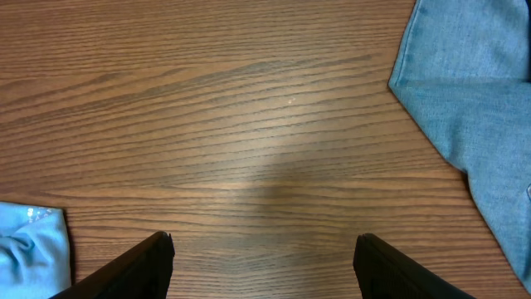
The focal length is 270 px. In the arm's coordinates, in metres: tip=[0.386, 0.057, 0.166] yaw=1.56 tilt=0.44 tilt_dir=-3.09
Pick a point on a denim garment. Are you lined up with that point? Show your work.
Denim garment: pixel (460, 84)
Going straight down, the gripper lands at: (268, 185)
Offset right in the picture ≈ 0.181 m
Offset up in the picture ≈ 0.098 m
Picture right, in the arm's axes = (cos(yaw), sin(yaw)) = (cos(1.56), sin(1.56)) = (0.011, 1.000)
Picture up, in the arm's axes = (-sin(yaw), cos(yaw)) = (-1.000, 0.011)
Move = offset right · picture right + offset up · picture up = 0.181 · (0.011, 1.000) + 0.098 · (-1.000, 0.011) = (-0.096, 0.182) m
Target = tip + move = (0.386, 0.057) + (-0.096, 0.182) = (0.290, 0.239) m
Length of the move = √((-0.096)² + 0.182²) = 0.206 m
Lined up (within 0.02 m)? 0.206 ≥ 0.02, so no
